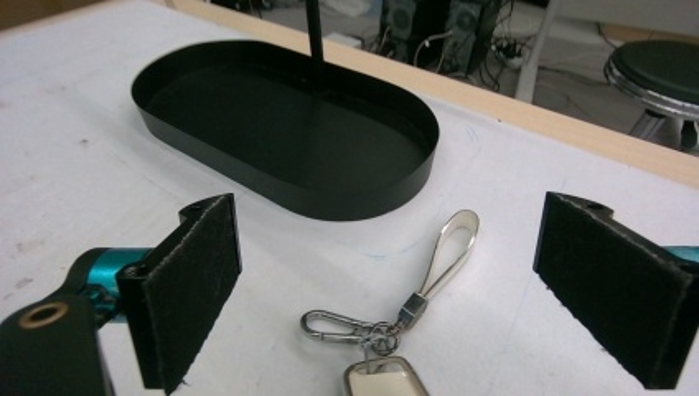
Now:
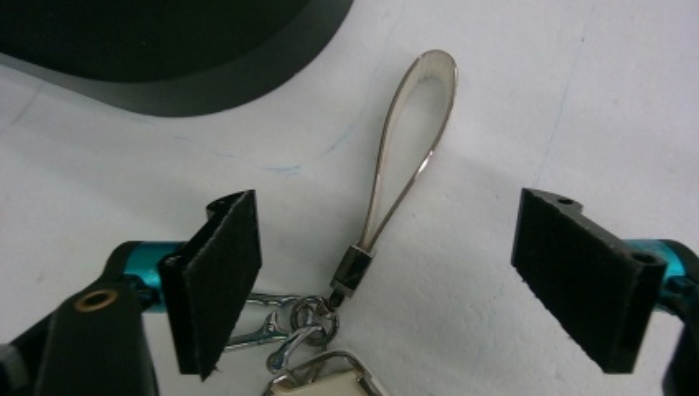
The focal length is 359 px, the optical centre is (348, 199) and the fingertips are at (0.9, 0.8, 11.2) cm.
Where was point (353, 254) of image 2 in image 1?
[415, 297]
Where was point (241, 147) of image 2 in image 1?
[352, 240]
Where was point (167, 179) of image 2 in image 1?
[305, 248]
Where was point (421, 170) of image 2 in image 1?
[457, 264]
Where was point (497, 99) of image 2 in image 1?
[501, 244]
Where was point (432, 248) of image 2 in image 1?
[461, 316]
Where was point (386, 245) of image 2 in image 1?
[432, 307]
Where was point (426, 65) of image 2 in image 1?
[461, 217]
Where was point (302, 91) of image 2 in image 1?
[390, 221]
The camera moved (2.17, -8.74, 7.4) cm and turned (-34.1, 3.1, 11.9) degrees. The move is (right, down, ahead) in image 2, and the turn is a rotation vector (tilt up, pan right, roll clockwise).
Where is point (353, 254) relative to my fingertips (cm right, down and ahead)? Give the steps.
In image 1: (415, 297)
Lens distortion: small
With the camera's turn undone = (415, 297) rotated by (34.1, -3.1, -11.9) degrees = (392, 64)
Disparity in y = 64 - 254 = -190 px
Pixels from centre = 64 - 199 = -135 px
Depth = (focal length · move down - pixels from centre · move ahead) / disparity = (359 · (-8.74) - (-135) · 7.4) / (-190) = (-3137.66 - (-999)) / (-190) = -2138.66 / (-190) = 11.3 cm
Right of the camera = (x - centre x) · depth / focal length = (353 - 348) · 11.3 / 359 = 0.2 cm
Down from the camera = (y - centre y) · depth / focal length = (254 - 199) · 11.3 / 359 = 1.7 cm
Offset = (right, down, depth) - fingertips = (0.2, 1.7, 11.3) - (0.9, 0.8, 11.2) = (-0.7, 0.9, 0.1) cm
Is that point where the fingertips would close? yes
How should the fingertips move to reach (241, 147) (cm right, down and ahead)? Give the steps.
In image 1: (352, 240)
Lens distortion: small
With the camera's turn undone = (352, 240) rotated by (34.1, -3.1, -11.9) degrees = (316, 13)
Disparity in y = 13 - 147 = -134 px
Pixels from centre = 13 - 199 = -186 px
Depth = (focal length · move down - pixels from centre · move ahead) / disparity = (359 · (-8.74) - (-186) · 7.4) / (-134) = (-3137.66 - (-1376.4)) / (-134) = -1761.26 / (-134) = 13.1 cm
Right of the camera = (x - centre x) · depth / focal length = (241 - 348) · 13.1 / 359 = -3.9 cm
Down from the camera = (y - centre y) · depth / focal length = (147 - 199) · 13.1 / 359 = -1.9 cm
Offset = (right, down, depth) - fingertips = (-3.9, -1.9, 13.1) - (0.9, 0.8, 11.2) = (-4.8, -2.7, 1.9) cm
Is that point where the fingertips would close? no
